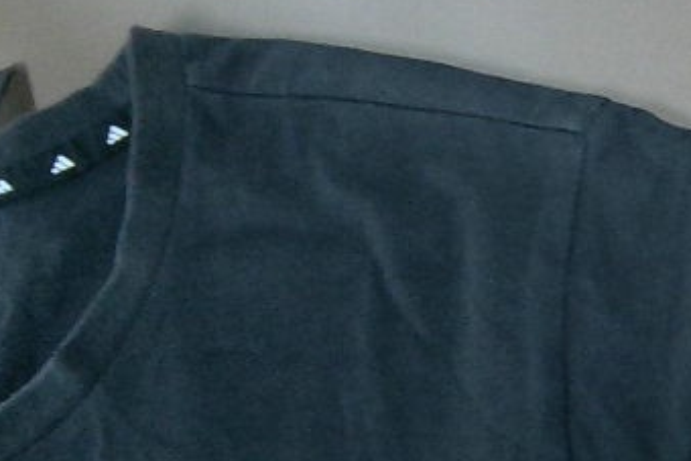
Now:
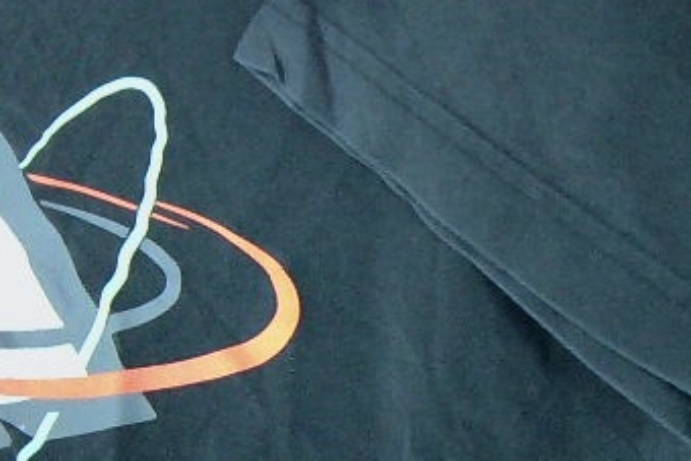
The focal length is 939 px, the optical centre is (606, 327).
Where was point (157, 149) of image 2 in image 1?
out of view
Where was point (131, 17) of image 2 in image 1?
out of view
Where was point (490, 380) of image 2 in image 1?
out of view
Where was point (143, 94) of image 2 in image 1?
out of view
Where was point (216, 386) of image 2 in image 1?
out of view
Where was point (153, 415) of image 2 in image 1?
out of view
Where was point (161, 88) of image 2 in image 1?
out of view
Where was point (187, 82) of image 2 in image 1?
out of view
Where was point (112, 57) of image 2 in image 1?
out of view
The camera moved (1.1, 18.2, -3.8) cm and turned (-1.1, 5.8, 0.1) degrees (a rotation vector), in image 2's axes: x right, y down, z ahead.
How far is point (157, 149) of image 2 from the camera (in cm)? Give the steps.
In image 1: out of view, so can't triangulate
Depth by eye: about 28.7 cm
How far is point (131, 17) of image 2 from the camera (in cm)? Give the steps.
In image 1: out of view, so can't triangulate
Depth by eye: about 28.7 cm
